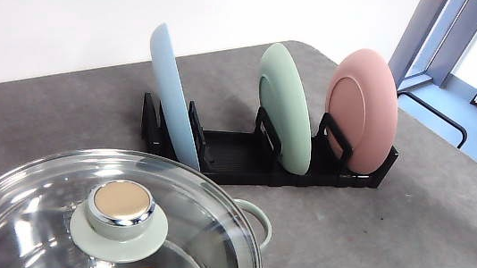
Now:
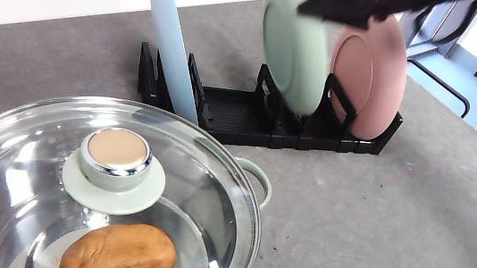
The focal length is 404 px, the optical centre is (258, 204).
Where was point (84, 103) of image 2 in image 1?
[90, 155]
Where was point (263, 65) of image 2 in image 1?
[261, 108]
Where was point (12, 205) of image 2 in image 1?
[22, 255]
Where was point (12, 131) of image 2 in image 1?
[22, 186]
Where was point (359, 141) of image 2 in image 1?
[357, 176]
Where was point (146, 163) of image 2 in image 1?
[149, 212]
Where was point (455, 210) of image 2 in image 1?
[456, 240]
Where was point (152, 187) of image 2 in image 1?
[155, 234]
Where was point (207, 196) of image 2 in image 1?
[210, 237]
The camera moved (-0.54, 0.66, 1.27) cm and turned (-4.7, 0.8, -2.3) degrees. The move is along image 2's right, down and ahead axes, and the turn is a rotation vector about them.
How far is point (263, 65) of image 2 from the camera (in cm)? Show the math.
Match in image 1: (261, 108)
Lens distortion: small
Corrected for the turn = (261, 108) rotated by (4.7, -0.8, 2.3) degrees = (260, 72)
Disparity in y = 72 - 65 = 7 px, too small to triangulate
Depth by eye ≈ 64.3 cm
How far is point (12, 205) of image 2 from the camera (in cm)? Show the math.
Match in image 1: (22, 255)
Lens distortion: small
Corrected for the turn = (22, 255) rotated by (4.7, -0.8, 2.3) degrees = (15, 212)
Disparity in y = 212 - 205 = 7 px, too small to triangulate
Depth by eye ≈ 35.6 cm
